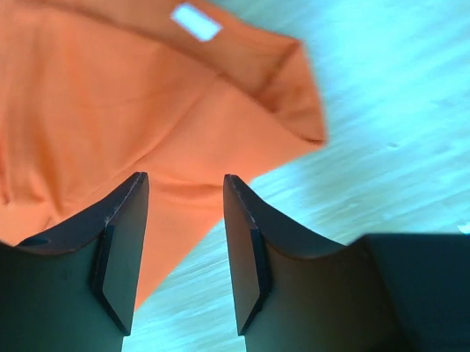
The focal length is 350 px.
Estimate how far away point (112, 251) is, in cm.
8.3
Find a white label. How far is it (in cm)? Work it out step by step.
Location: (193, 20)
Opposite edges: (176, 9), (215, 36)
Span in the image = √((215 − 176)² + (36 − 9)²) = 47 px
Actual span ≈ 3.0 cm
Depth = focal length × actual span ÷ span in the image = 350 × 3.0 ÷ 47 = 22.3 cm
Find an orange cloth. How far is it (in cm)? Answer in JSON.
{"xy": [59, 83], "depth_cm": 25.0}
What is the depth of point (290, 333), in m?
0.06
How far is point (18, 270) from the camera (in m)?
0.05
